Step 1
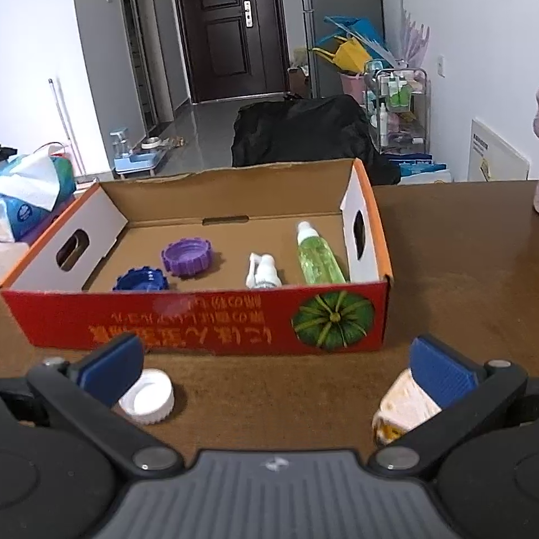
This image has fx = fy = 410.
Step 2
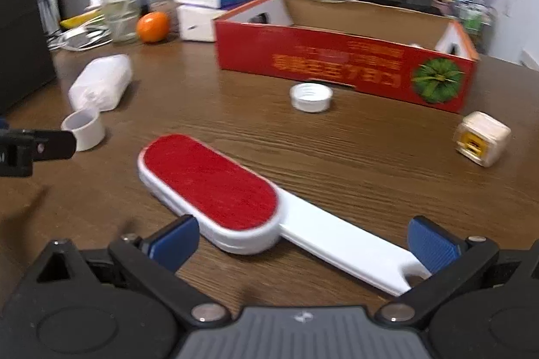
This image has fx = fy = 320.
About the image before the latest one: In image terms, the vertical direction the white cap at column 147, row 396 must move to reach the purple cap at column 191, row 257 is up.
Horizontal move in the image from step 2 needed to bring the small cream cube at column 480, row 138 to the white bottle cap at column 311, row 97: left.
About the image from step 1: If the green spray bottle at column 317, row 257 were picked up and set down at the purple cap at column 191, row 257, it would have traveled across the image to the left.
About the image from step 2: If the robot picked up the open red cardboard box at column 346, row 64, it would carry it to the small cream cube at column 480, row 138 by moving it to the right in the frame.
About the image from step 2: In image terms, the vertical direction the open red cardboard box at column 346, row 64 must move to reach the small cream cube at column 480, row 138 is down.
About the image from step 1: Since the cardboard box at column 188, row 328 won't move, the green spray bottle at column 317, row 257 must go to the left in the image to meet it.
